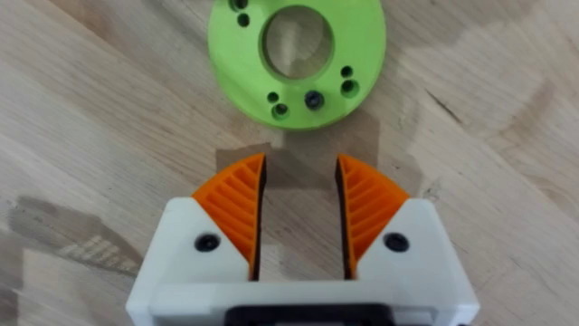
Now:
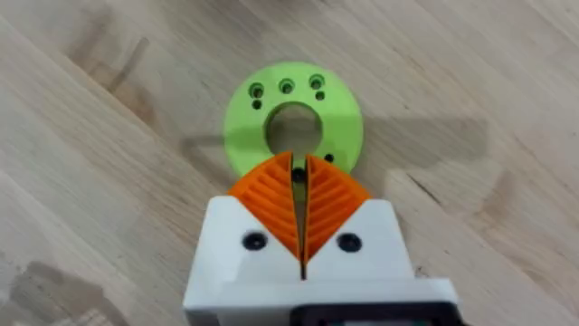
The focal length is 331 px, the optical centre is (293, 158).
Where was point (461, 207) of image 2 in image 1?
[484, 126]
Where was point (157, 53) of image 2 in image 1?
out of view
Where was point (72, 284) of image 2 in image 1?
[69, 216]
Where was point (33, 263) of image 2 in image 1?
[22, 198]
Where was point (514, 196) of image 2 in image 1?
[549, 112]
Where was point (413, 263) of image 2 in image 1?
[422, 186]
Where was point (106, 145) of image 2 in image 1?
[61, 68]
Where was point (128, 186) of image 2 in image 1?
[99, 116]
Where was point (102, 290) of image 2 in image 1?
[101, 220]
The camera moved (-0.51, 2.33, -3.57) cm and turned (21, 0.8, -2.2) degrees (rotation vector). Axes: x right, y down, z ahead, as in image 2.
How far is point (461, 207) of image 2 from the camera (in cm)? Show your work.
Match in image 1: (484, 126)
Lens distortion: small
Without the rotation = (484, 126) rotated by (-21, -0.8, 2.2) degrees = (483, 257)
Disparity in y = 257 - 207 = 50 px
Pixels from centre = 257 - 158 = 99 px
Depth = (focal length * move down - pixels from centre * move ahead) / disparity = (331 * 2.33 - 99 * (-3.57)) / 50 = (771.23 - (-353.43)) / 50 = 1124.66 / 50 = 22.5 cm
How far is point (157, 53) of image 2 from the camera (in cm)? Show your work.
Match in image 1: out of view, so can't triangulate
Depth: about 23.0 cm
